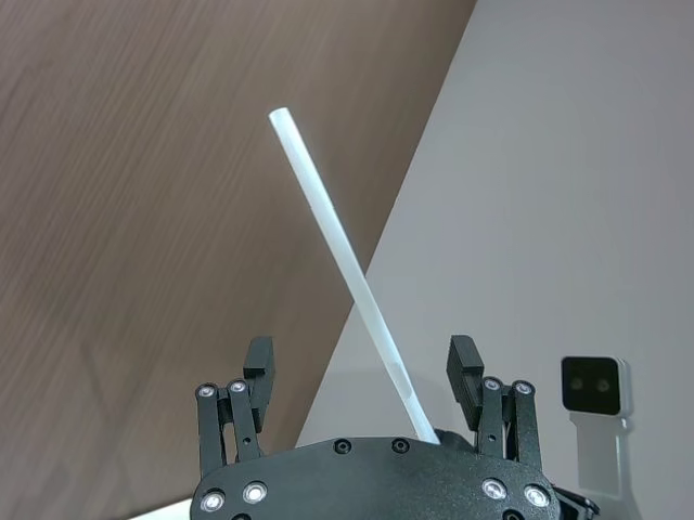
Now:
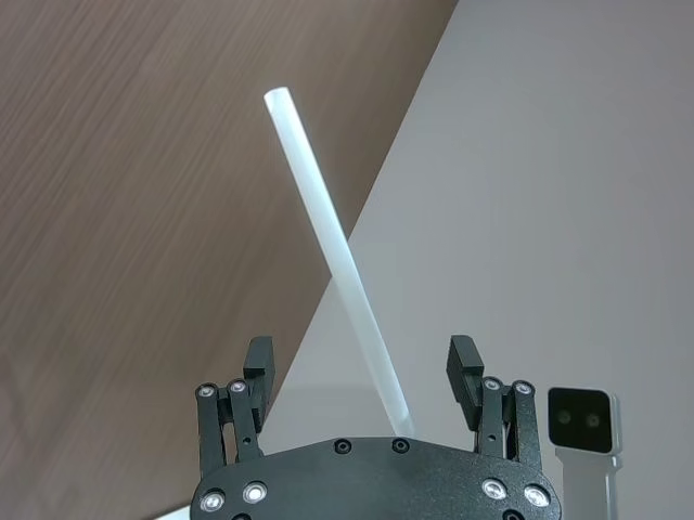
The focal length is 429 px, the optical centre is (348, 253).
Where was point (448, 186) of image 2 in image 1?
[475, 179]
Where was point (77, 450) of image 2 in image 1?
[144, 427]
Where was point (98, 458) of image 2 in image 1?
[161, 436]
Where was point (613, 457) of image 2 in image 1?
[622, 419]
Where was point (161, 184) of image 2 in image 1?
[203, 191]
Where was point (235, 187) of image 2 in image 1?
[270, 191]
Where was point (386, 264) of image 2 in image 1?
[418, 258]
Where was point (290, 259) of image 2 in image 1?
[324, 256]
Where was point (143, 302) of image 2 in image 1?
[193, 297]
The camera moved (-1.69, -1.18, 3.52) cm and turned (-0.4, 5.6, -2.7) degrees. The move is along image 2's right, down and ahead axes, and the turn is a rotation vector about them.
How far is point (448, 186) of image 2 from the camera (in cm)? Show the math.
Same point in image 1: (475, 179)
Lens distortion: small
Without the rotation = (475, 179) rotated by (0.4, -5.6, 2.7) degrees = (434, 183)
Parallax in x = 434 - 448 = -14 px
Pixels from centre = 434 - 348 = 86 px
Depth = (focal length × move right - pixels from centre × move ahead) / parallax = (429 × (-1.69) - 86 × 3.52) / (-14) = (-725.01 - 302.72) / (-14) = -1027.73 / (-14) = 73.4 cm
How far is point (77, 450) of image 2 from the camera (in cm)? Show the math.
Same point in image 1: (144, 427)
Lens distortion: small
Without the rotation = (144, 427) rotated by (0.4, -5.6, 2.7) degrees = (82, 422)
Parallax in y = 422 - 450 = -28 px
Pixels from centre = 422 - 253 = 169 px
Depth = (focal length × move down - pixels from centre × move ahead) / parallax = (429 × (-1.18) - 169 × 3.52) / (-28) = (-506.22 - 594.88) / (-28) = -1101.1 / (-28) = 39.3 cm
